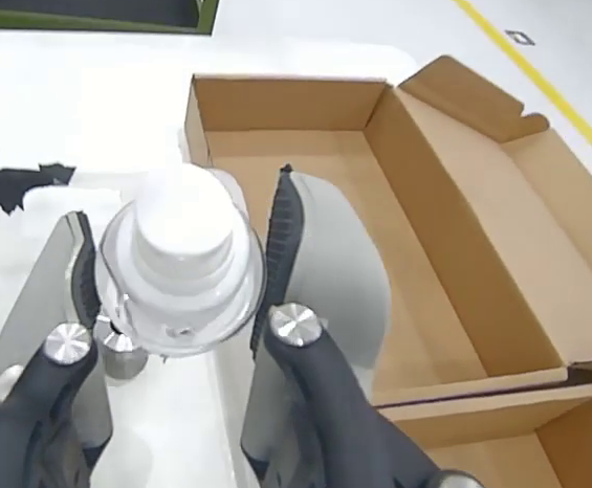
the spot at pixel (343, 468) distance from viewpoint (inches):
2.8
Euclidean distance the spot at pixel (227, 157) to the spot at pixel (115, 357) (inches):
9.7
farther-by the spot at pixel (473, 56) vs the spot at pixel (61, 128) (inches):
64.8
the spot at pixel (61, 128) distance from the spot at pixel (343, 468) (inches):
18.8
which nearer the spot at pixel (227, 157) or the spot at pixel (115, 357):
spot at pixel (115, 357)
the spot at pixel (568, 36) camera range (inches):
98.8
